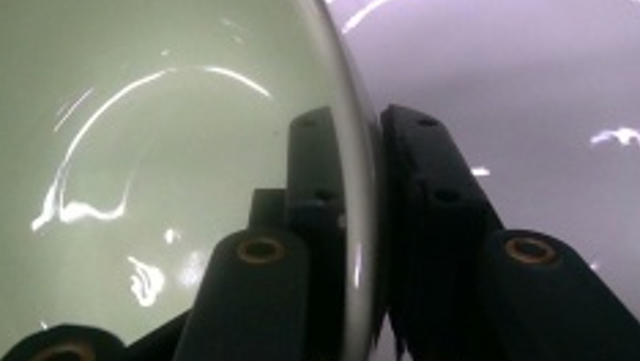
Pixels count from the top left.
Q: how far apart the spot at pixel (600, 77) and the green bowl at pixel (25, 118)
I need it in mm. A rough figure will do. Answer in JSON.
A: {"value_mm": 177}
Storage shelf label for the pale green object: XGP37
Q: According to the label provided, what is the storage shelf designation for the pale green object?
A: Shelf XGP37
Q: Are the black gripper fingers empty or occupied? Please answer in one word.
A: Occupied
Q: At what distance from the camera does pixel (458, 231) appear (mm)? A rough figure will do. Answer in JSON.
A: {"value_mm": 76}
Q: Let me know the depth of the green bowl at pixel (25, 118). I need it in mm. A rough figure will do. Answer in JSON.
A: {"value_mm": 177}
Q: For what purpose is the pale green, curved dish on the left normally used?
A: It is normally used for holding or serving food.
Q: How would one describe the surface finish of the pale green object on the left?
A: The surface is smooth and glossy, with bright white reflections.
